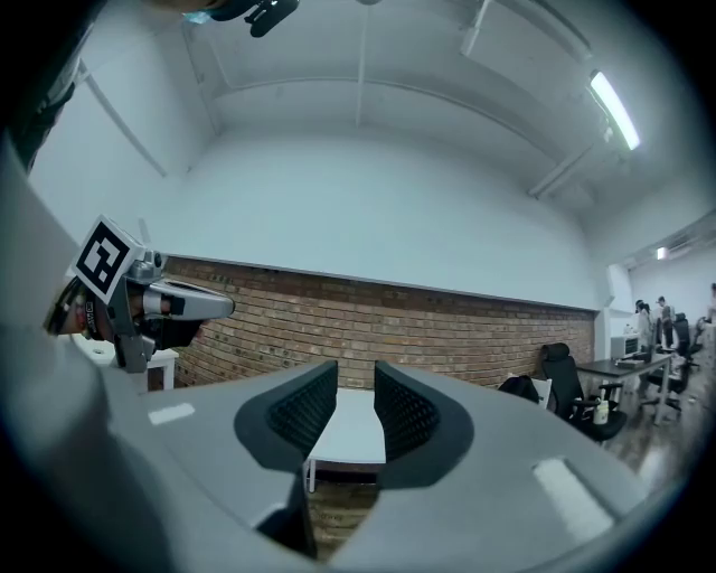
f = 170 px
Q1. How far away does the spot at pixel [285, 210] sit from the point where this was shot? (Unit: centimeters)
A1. 106.0 centimeters

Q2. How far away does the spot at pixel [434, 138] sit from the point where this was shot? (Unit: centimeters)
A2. 141.2 centimeters

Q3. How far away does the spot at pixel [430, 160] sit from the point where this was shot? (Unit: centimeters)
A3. 129.2 centimeters

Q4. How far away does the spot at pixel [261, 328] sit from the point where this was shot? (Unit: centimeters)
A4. 100.5 centimeters

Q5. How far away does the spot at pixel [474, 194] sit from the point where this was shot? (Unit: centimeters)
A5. 124.7 centimeters

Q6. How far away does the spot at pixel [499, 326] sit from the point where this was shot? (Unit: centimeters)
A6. 111.0 centimeters

